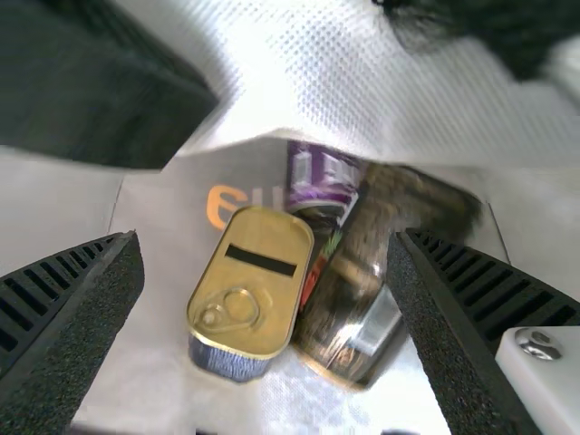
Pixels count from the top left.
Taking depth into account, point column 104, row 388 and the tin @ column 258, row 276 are 14.1 cm apart.
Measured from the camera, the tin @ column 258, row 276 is 21.5 cm away.
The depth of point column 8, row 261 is 29.4 cm.
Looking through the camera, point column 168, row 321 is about 25.9 cm away.
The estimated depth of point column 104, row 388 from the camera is 24.5 cm.
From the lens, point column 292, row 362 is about 23.6 cm away.
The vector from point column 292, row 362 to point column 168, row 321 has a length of 9.6 cm.
